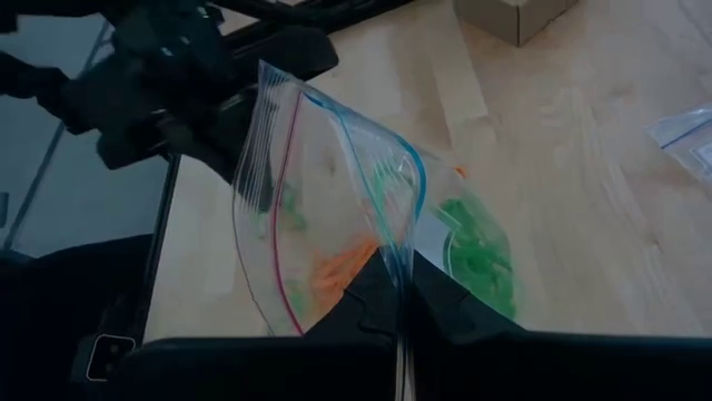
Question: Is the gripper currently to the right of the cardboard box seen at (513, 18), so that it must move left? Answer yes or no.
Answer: No

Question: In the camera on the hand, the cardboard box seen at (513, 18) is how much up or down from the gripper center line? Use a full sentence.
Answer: In the wrist view, the vertical jog that puts the tool tip in line with the cardboard box seen at (513, 18) is 0.104 metres up.

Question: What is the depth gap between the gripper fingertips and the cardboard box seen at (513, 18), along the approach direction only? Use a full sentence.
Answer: Projected onto the approach axis, the distance from the fingertips to the cardboard box seen at (513, 18) comes to 0.318 metres.

